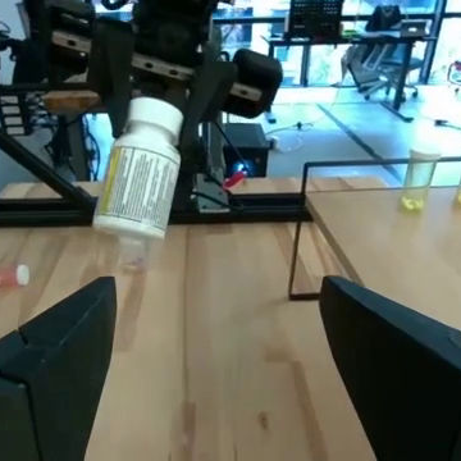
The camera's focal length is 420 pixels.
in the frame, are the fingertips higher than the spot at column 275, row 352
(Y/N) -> Y
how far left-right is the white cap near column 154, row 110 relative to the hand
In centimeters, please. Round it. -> 4 centimeters left
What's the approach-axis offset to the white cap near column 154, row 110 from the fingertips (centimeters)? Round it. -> ~20 centimeters
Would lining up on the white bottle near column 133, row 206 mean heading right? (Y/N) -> N
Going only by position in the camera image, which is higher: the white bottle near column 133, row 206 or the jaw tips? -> the white bottle near column 133, row 206
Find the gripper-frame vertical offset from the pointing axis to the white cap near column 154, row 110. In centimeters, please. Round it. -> 3 centimeters up
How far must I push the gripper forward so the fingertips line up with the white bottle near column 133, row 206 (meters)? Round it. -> ~0.16 meters
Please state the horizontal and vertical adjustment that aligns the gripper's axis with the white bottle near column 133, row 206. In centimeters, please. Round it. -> 5 centimeters left, 3 centimeters down
